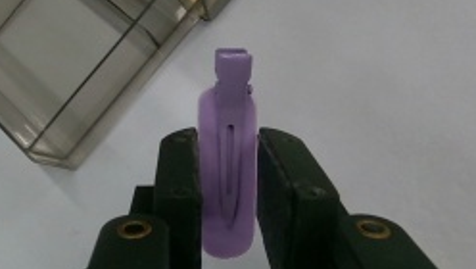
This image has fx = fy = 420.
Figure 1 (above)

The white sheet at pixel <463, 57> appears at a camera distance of 17 centimeters.
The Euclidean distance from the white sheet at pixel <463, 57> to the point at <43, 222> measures 18 centimeters.
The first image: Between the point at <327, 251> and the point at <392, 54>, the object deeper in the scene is the point at <392, 54>.
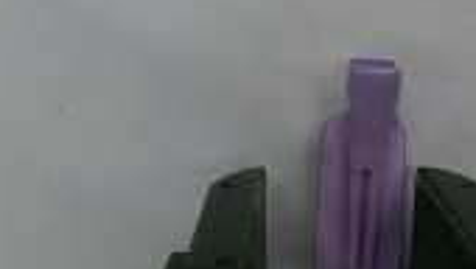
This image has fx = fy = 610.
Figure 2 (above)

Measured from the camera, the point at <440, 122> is 10 centimeters away.
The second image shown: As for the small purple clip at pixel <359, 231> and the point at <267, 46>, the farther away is the point at <267, 46>.
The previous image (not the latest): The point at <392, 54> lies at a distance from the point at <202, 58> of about 8 centimeters.
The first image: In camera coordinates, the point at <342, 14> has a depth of 18 centimeters.
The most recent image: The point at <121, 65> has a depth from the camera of 11 centimeters.
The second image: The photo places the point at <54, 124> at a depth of 12 centimeters.
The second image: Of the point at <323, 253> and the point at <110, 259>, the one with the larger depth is the point at <110, 259>.
